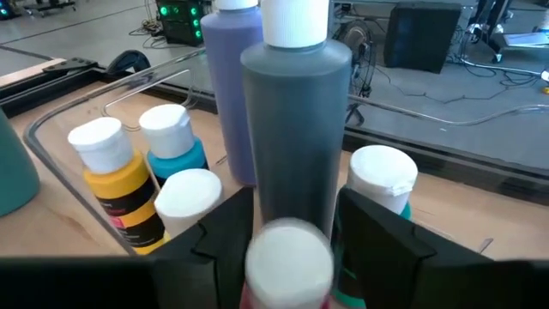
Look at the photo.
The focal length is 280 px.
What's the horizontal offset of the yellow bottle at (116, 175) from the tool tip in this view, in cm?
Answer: 9.9 left
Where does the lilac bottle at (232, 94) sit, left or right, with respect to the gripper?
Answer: left
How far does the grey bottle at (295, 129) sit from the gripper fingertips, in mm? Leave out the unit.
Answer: 32
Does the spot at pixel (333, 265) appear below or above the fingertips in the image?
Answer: below
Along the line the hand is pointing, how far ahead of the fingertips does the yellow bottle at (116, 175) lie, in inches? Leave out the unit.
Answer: 1.8
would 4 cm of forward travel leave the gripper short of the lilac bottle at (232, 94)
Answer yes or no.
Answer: yes
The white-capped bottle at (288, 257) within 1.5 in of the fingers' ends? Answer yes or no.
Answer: yes
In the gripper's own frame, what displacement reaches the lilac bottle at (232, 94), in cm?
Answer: 3.9 left / 2.5 up / 9.9 forward
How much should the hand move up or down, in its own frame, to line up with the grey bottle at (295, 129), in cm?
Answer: 2.2 up
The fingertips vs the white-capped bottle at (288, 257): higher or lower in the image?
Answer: higher
